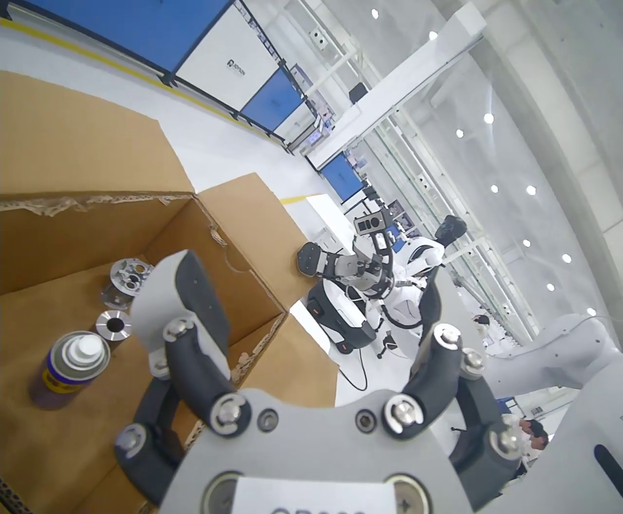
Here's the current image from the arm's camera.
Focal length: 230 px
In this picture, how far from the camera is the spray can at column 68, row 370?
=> 0.17 m
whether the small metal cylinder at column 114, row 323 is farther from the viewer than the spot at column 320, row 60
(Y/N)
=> N
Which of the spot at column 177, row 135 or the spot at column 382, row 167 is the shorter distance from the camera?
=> The spot at column 177, row 135
